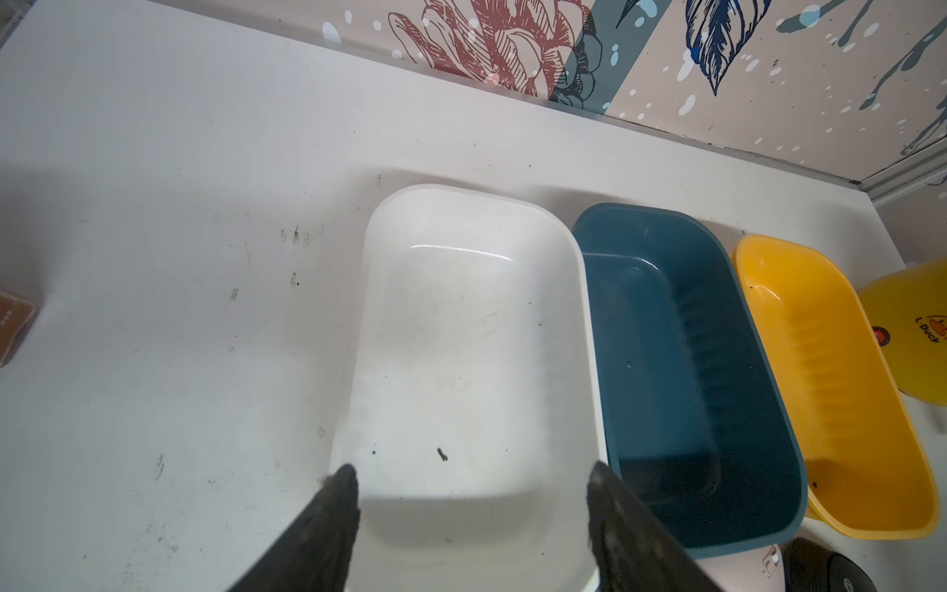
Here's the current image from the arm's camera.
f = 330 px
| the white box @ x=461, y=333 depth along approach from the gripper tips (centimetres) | 17.1 |
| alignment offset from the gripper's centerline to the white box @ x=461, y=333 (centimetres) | 0.8 to the left / 6.9 down |
